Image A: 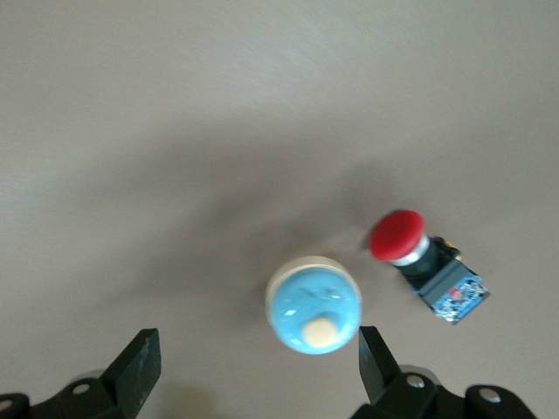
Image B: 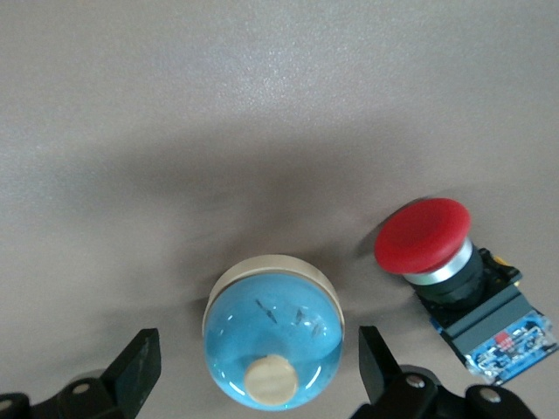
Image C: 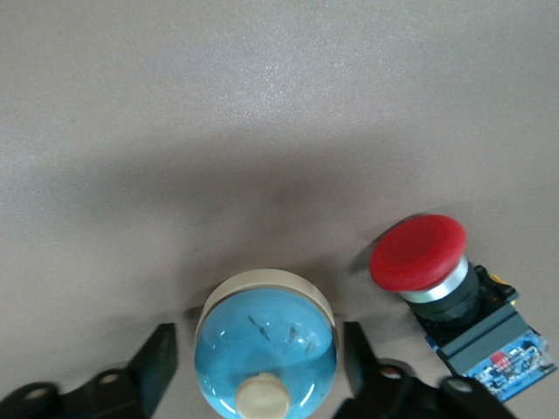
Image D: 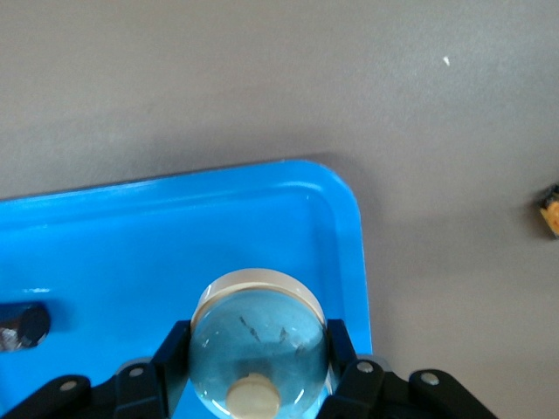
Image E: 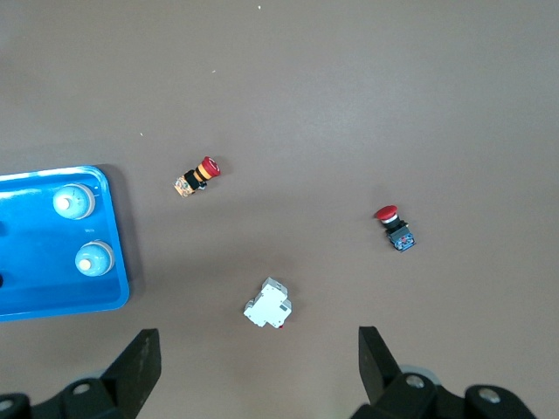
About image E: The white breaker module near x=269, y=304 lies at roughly 0.60 m from the camera.
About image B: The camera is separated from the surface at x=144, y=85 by 0.13 m.
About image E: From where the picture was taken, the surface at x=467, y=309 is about 0.63 m away.
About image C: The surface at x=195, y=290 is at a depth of 0.15 m.
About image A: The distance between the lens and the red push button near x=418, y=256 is 0.20 m.
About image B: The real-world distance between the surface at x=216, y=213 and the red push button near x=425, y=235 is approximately 0.08 m.
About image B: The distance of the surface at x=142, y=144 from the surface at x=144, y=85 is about 0.02 m.
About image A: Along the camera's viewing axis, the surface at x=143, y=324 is 0.24 m out.
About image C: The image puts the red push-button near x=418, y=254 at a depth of 0.12 m.
